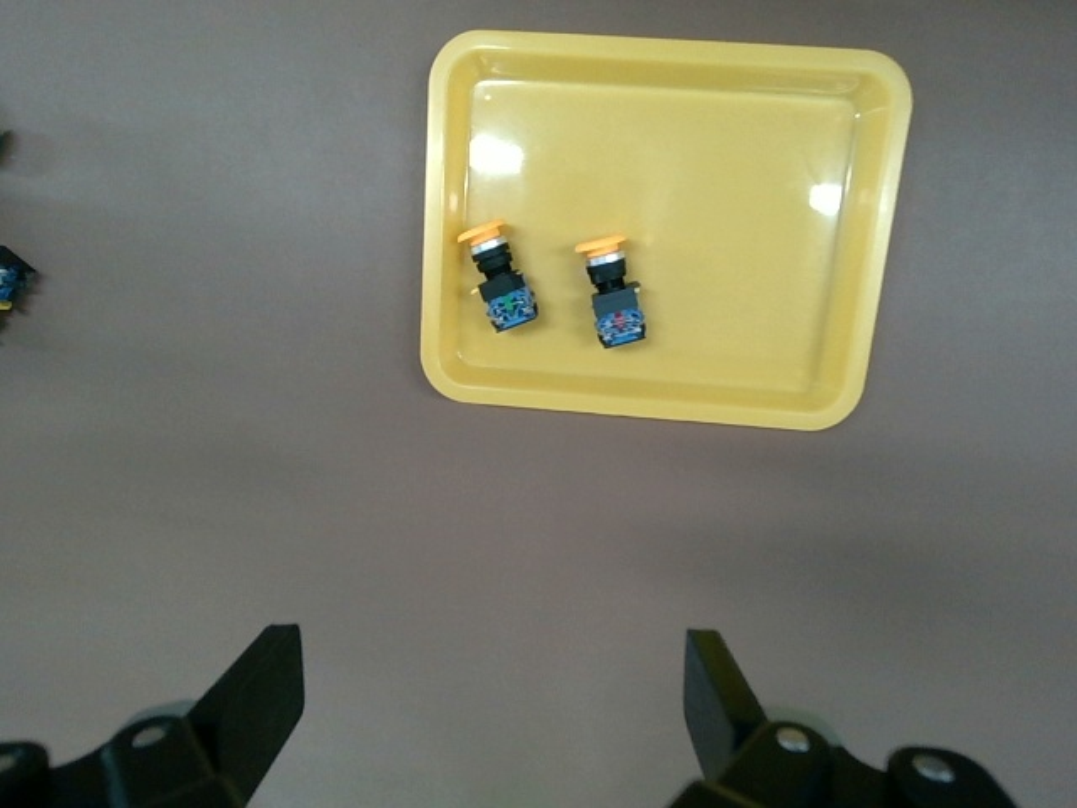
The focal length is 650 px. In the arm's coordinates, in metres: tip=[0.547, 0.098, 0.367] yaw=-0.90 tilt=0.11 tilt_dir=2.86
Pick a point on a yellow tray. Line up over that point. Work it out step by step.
Yellow tray: pixel (742, 164)
Spot straight below the gripper: (563, 404)
Error right in the picture: about 0.133 m
Error up in the picture: about 0.178 m
Picture right, in the arm's axes = (cos(yaw), sin(yaw)) = (cos(-0.90), sin(-0.90)) = (0.622, -0.783)
Picture up, in the arm's axes = (-sin(yaw), cos(yaw)) = (0.783, 0.622)
Move = error right * picture right + error up * picture up = 0.133 * (0.622, -0.783) + 0.178 * (0.783, 0.622) = (0.222, 0.007) m
Goal = tip + move = (0.547, 0.098) + (0.222, 0.007) = (0.769, 0.105) m
Length of the move = sqrt(0.222^2 + 0.007^2) = 0.222 m
Lined up to begin with (within 0.02 m)? 0.222 >= 0.02, so no
